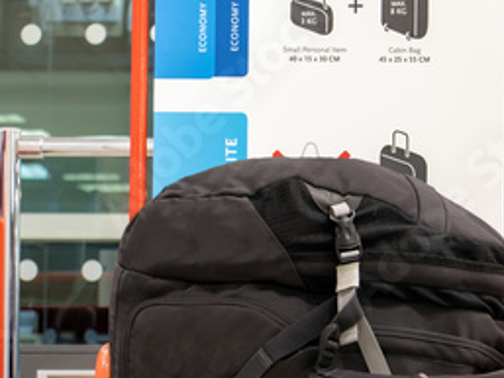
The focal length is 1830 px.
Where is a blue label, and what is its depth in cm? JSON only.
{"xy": [202, 8], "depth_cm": 267.7}
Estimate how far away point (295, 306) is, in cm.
218.3
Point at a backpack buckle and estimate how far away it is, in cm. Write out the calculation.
Pixel: (346, 234)
Edges: (338, 202), (352, 261)
Size in the image = sqrt((352 - 338)^2 + (261 - 202)^2) = 61 px
True size ≈ 7.1 cm
Distance = focal length * true size / size in the image = 1830 * 7.1 / 61 = 213.0 cm
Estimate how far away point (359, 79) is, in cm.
267.1
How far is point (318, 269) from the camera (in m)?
2.178
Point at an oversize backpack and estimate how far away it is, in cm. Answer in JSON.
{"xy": [314, 308], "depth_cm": 217.4}
